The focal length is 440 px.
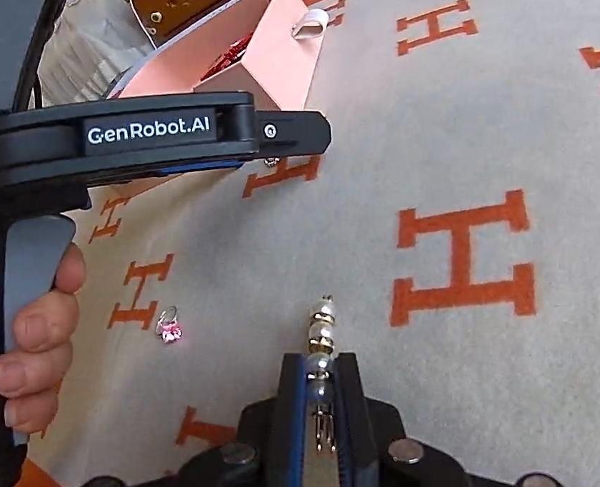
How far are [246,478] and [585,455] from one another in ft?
0.263

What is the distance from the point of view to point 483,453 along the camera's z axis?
9.6 cm

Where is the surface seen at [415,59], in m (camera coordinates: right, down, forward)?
(0.059, -0.095, 0.206)

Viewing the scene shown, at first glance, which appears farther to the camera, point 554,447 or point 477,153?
point 477,153

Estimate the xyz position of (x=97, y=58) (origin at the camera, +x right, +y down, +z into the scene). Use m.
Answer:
(-0.654, -0.596, 1.207)

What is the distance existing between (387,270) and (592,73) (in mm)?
117

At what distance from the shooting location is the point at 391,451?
0.078m

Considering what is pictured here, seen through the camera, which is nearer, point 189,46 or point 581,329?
point 581,329

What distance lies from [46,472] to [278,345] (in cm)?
18.0

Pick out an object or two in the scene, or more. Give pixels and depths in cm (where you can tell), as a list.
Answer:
- box [281, 45]: 23.1 cm
- pink ring [170, 327]

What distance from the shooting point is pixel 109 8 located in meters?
1.178

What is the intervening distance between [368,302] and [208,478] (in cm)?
8.7

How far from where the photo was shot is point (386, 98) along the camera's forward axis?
20.1 cm

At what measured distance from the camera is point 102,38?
1180mm

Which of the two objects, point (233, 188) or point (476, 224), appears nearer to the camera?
point (476, 224)

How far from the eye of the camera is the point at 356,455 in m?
0.079

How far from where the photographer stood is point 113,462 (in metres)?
0.173

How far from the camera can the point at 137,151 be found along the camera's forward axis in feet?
0.368
